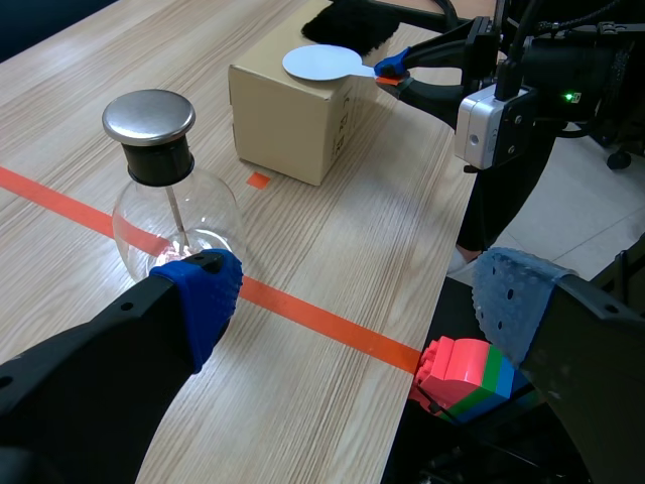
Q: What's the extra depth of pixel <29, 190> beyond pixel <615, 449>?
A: Estimated 308 millimeters.
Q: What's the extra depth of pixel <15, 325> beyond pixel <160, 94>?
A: Estimated 70 millimeters.
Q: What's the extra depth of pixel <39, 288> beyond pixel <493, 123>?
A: Estimated 93 millimeters.
